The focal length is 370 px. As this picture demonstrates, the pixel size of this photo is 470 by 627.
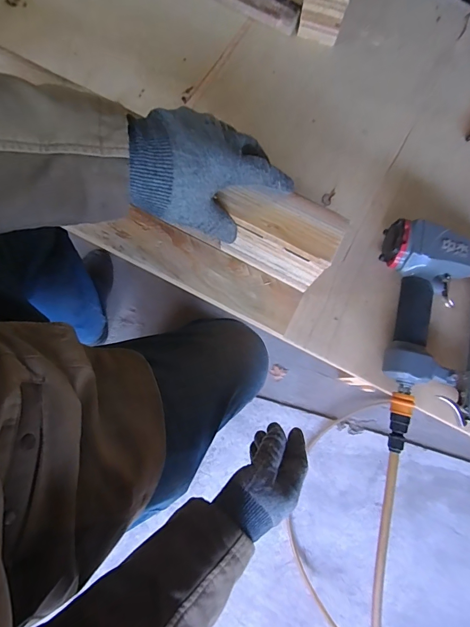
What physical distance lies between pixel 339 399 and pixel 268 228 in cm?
78.8

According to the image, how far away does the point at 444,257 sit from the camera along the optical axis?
0.426 meters

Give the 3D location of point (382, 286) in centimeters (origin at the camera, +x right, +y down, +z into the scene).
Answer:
(19.5, -3.6, 47.4)

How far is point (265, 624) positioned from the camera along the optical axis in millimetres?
921

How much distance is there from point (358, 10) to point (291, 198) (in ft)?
1.400

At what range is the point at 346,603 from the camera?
36.19 inches

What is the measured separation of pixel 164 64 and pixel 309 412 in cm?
86.3

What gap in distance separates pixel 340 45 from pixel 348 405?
83.8cm

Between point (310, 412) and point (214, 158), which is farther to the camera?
point (310, 412)

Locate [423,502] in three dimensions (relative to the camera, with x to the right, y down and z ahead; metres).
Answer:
(0.505, 0.504, 0.974)

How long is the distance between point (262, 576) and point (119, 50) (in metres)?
1.150

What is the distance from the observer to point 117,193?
28.6 cm

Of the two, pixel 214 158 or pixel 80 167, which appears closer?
pixel 80 167

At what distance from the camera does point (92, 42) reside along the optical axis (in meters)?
0.528

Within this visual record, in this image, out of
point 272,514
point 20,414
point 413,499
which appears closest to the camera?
point 20,414

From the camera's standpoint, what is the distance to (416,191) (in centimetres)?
50.8

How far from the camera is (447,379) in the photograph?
0.424 meters

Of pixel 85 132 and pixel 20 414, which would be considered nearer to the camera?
pixel 85 132

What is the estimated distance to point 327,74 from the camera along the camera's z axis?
0.530 meters

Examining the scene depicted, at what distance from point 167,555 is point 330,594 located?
79.0 centimetres

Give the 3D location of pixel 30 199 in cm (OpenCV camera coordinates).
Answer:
(-15.1, -8.5, 27.7)

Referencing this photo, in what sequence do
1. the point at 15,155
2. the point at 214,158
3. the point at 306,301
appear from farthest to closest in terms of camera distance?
1. the point at 306,301
2. the point at 214,158
3. the point at 15,155

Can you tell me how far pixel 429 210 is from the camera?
505mm
